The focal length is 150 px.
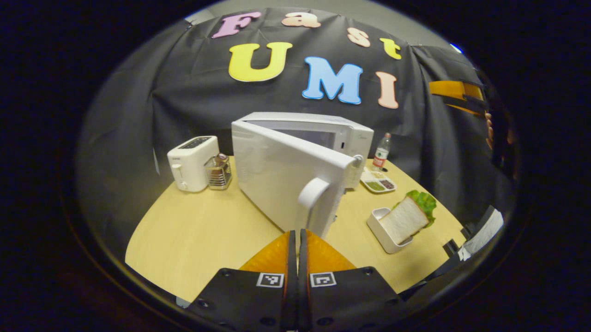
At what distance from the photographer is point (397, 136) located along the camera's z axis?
0.83 metres

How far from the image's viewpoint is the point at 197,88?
538 mm

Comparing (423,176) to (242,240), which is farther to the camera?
(423,176)

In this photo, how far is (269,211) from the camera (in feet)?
1.14

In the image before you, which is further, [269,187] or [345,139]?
[345,139]

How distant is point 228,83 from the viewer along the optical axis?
0.58 m

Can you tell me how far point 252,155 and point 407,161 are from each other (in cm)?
113.1

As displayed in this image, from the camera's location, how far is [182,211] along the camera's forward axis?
355 millimetres

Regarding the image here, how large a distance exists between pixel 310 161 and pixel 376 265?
1.105 ft

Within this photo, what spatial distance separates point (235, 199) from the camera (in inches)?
18.09

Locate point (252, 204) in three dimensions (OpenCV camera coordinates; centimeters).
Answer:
(-14.0, 12.9, 45.2)

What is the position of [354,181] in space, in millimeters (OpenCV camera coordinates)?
(222, 55, 529)

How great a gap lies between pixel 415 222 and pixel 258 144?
1.406 ft

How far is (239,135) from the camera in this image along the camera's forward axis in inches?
13.86

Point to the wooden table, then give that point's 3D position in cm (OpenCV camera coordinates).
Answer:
(194, 230), at (-28.2, 19.4, 30.4)

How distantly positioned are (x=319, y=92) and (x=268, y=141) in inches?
24.88

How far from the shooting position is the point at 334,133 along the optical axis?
46.1 cm

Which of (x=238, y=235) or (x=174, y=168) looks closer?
(x=238, y=235)
